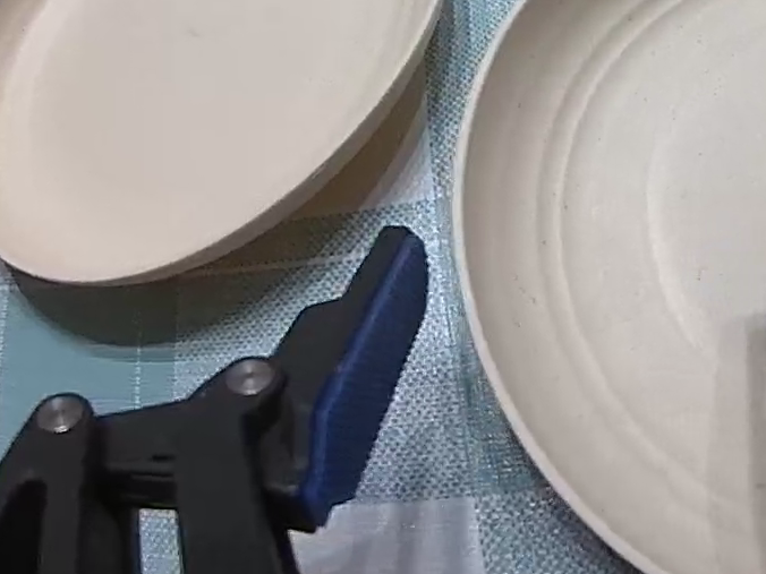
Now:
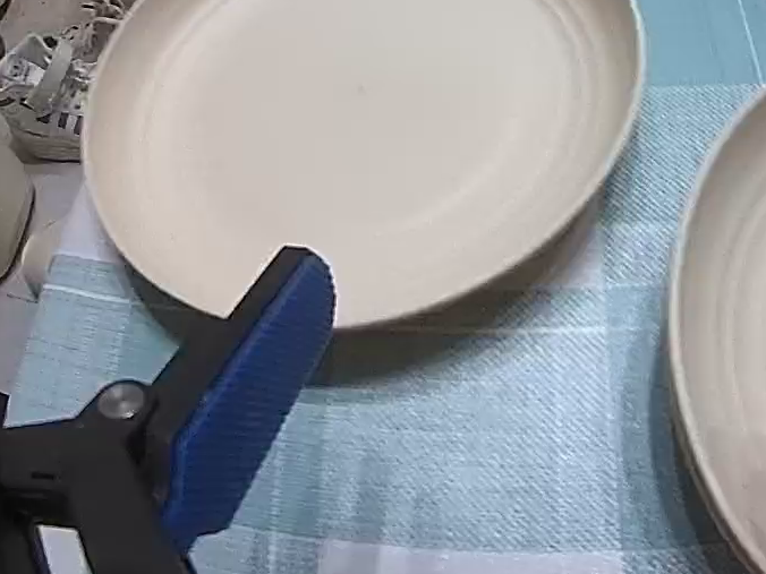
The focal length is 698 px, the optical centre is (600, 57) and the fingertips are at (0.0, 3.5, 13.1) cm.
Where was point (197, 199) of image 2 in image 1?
[55, 176]
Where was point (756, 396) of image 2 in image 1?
[592, 300]
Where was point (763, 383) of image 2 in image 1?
[600, 281]
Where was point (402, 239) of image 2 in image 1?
[234, 179]
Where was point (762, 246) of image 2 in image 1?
[594, 124]
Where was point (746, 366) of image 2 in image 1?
[578, 264]
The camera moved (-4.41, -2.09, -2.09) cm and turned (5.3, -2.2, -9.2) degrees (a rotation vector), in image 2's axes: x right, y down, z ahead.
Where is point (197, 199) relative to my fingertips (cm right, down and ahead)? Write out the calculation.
Same point in image 1: (55, 176)
Lens distortion: too large to triangulate
Depth ≈ 19.8 cm
Right of the camera ≈ -13.2 cm
Down from the camera ≈ 4.7 cm
From the fingertips = (right, down, depth) - fingertips = (-13.2, 4.7, 19.8) - (0.0, 3.5, 13.1) = (-13.2, 1.2, 6.7) cm
Would closing now pinch that exact spot? no
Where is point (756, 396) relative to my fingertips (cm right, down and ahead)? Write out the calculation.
Same point in image 1: (592, 300)
Lens distortion: too large to triangulate
Depth ≈ 15.6 cm
Right of the camera ≈ 3.9 cm
Down from the camera ≈ 8.5 cm
From the fingertips = (right, down, depth) - fingertips = (3.9, 8.5, 15.6) - (0.0, 3.5, 13.1) = (3.9, 5.0, 2.5) cm
Would closing now pinch that exact spot? no
